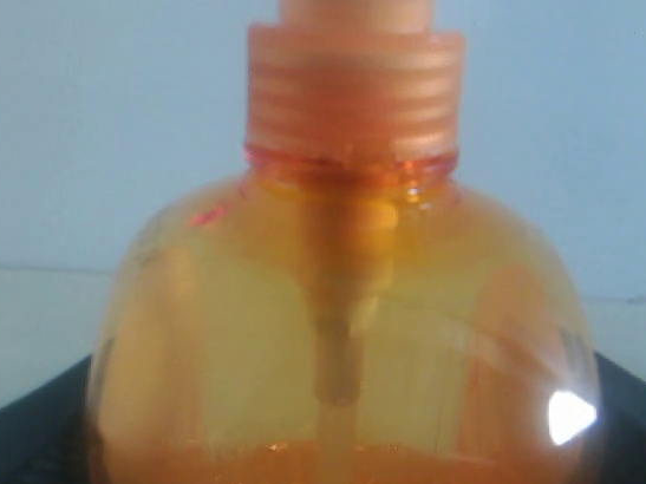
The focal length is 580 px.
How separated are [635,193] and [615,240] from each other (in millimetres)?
45

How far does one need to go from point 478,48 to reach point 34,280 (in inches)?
16.74

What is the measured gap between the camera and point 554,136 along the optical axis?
17.66 inches

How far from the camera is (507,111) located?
44.1 centimetres

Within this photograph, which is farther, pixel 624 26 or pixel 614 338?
pixel 614 338

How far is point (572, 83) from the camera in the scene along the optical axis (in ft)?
1.401

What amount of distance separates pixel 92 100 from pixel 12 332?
0.622 ft

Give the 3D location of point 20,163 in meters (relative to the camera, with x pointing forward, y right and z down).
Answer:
(0.489, -0.249, -0.065)

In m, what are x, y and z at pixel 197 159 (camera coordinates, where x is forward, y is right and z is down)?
(0.479, -0.103, -0.068)

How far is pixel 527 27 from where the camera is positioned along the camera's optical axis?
41.0 centimetres

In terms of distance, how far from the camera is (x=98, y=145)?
0.477m

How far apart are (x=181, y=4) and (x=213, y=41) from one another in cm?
3.3

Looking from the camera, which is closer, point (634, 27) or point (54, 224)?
point (634, 27)

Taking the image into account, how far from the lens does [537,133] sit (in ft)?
1.473

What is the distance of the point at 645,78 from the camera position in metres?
0.421

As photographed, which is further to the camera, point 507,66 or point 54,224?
point 54,224

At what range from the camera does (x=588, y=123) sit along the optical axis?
1.449ft

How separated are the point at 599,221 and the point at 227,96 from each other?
12.64 inches

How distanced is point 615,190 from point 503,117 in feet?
0.376

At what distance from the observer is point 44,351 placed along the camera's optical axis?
0.445 m

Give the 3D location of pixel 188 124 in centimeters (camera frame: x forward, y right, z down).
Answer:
(46.4, -10.7, -9.4)
